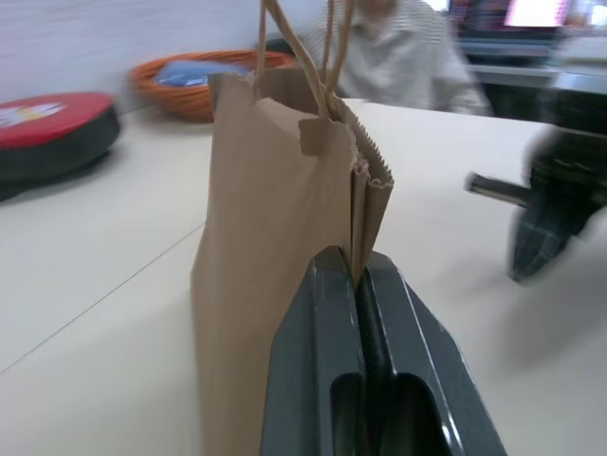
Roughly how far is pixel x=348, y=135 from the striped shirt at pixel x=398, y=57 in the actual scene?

0.936 metres

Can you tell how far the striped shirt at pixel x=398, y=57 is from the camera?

0.910 metres

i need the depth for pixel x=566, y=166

0.213 metres

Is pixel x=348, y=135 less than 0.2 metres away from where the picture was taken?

yes

